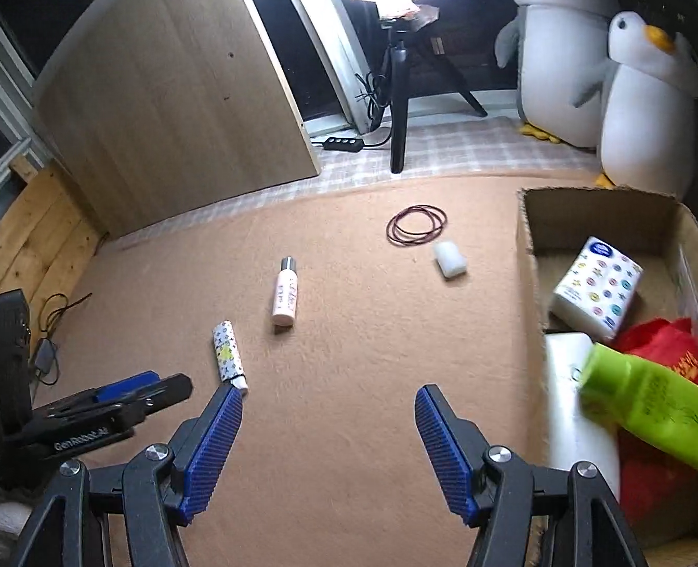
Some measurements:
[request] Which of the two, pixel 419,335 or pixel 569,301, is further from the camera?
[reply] pixel 419,335
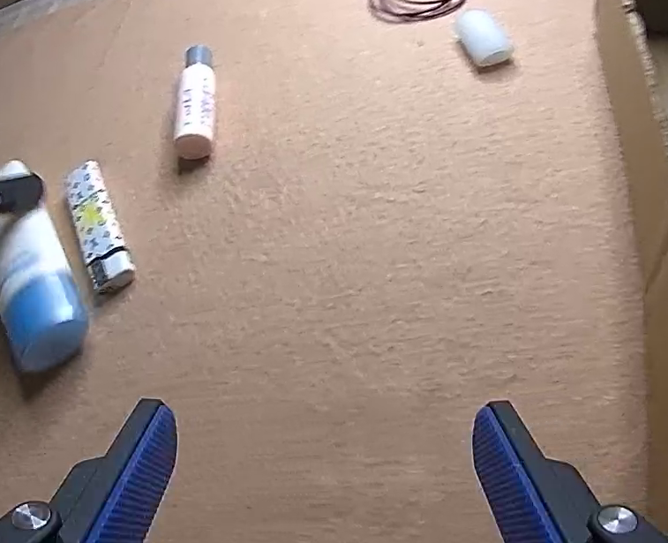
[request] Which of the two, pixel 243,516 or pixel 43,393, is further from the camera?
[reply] pixel 43,393
